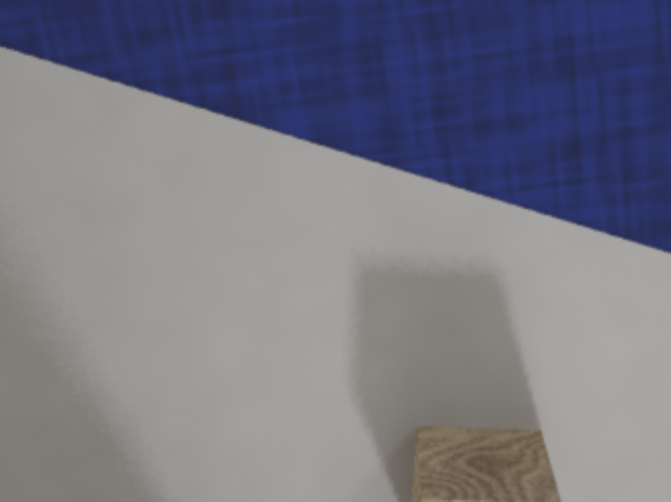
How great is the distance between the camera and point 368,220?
0.180 metres

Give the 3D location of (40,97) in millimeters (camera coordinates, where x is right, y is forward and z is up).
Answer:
(-49, 175, 26)

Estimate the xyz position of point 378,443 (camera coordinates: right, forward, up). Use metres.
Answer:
(0.008, 0.196, -0.038)

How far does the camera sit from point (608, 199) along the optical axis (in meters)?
0.177

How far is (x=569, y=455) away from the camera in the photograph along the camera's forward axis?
0.642 ft

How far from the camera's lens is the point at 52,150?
17.8 centimetres

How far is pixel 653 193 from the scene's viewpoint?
0.578ft

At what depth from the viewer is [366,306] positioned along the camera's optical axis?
186 mm

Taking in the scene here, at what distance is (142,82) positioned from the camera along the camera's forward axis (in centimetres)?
17.3

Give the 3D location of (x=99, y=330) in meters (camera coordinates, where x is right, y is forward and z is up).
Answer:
(-0.043, 0.190, -0.015)

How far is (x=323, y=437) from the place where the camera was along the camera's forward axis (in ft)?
0.644

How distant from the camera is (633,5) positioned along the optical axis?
16.5 centimetres
